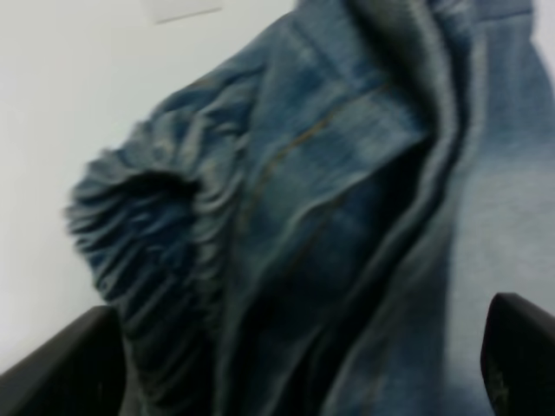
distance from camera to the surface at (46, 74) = 5.5 inches
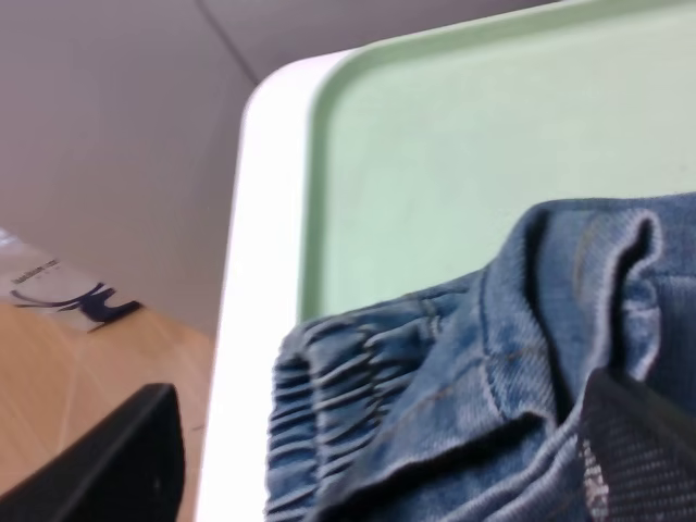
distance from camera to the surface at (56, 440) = 41.7 inches
